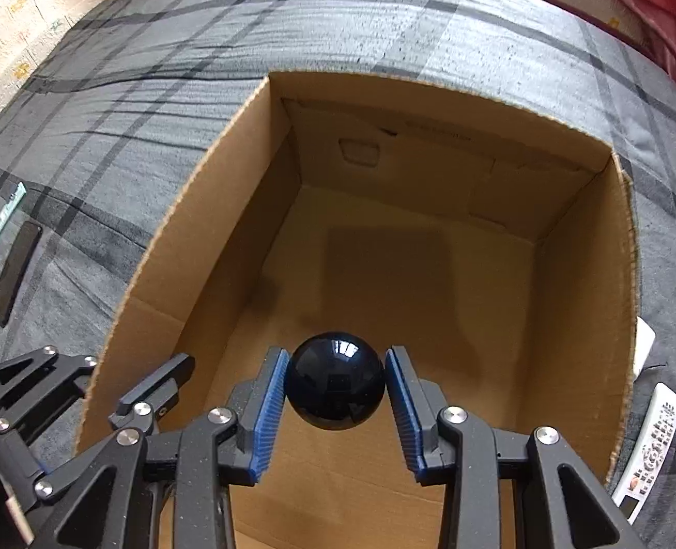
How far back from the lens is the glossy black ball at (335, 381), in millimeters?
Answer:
approximately 105 millimeters
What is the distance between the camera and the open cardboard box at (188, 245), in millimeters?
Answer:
approximately 145 millimeters
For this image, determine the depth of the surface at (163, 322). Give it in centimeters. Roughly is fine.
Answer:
approximately 14 centimeters
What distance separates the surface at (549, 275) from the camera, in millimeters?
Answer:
approximately 192 millimeters
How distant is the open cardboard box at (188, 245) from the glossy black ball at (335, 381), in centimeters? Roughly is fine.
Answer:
approximately 10 centimeters
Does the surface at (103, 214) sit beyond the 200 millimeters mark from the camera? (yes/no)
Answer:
yes
